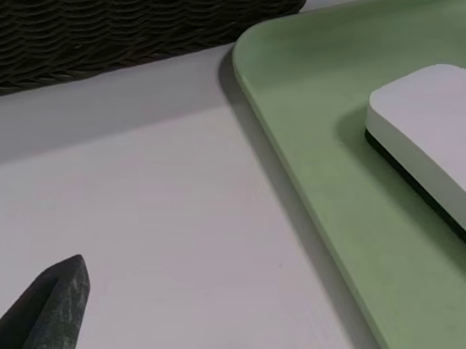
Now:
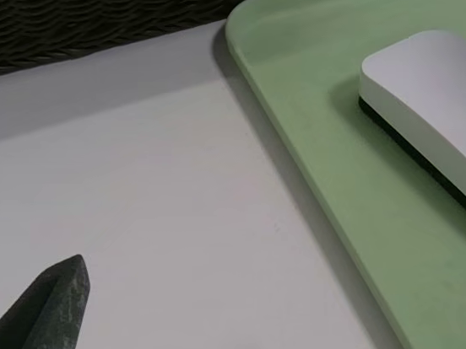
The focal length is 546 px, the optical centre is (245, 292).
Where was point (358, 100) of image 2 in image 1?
[364, 133]
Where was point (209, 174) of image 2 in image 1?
[211, 205]
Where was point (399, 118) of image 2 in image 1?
[405, 154]
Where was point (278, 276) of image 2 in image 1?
[277, 313]
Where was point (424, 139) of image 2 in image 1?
[429, 177]
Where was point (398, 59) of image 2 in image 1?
[405, 93]
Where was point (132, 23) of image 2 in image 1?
[138, 47]
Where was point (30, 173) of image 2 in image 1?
[30, 198]
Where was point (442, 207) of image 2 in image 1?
[446, 246]
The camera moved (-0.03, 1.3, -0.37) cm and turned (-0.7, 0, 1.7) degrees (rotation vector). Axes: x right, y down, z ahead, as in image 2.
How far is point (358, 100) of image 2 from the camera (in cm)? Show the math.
In image 1: (364, 133)
Lens distortion: small
Without the rotation = (364, 133) rotated by (0.7, 0, -1.7) degrees = (360, 122)
Parallax in y = 122 - 100 = 22 px
Pixels from centre = 122 - 292 = -170 px
Depth = (focal length × move down - pixels from centre × move ahead) / parallax = (546 × 1.3 - (-170) × (-0.37)) / 22 = (709.8 - 62.9) / 22 = 646.9 / 22 = 29.4 cm
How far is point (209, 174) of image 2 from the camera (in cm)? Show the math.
In image 1: (211, 205)
Lens distortion: small
Without the rotation = (211, 205) rotated by (0.7, 0, -1.7) degrees = (208, 199)
Parallax in y = 199 - 174 = 25 px
Pixels from centre = 199 - 292 = -93 px
Depth = (focal length × move down - pixels from centre × move ahead) / parallax = (546 × 1.3 - (-93) × (-0.37)) / 25 = (709.8 - 34.41) / 25 = 675.39 / 25 = 27.0 cm
